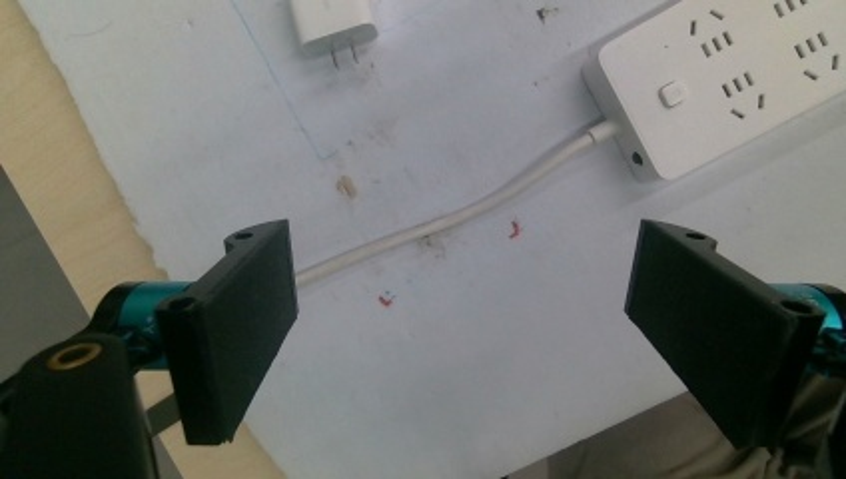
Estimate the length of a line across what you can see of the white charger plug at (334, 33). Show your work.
Actual size ≈ 4.7 cm
Opposite edges: (298, 33), (376, 33)
Size in the image = 376 - 298 = 78 px
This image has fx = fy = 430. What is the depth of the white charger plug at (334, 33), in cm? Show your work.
Distance from the camera = focal length * actual size / size in the image = 430 * 4.7 / 78 = 25.9 cm
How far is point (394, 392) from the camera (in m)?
0.292
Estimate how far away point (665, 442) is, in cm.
41.1
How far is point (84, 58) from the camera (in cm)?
29.0
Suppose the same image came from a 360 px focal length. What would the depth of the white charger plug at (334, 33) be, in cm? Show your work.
Distance from the camera = focal length * actual size / size in the image = 360 * 4.7 / 78 = 21.7 cm
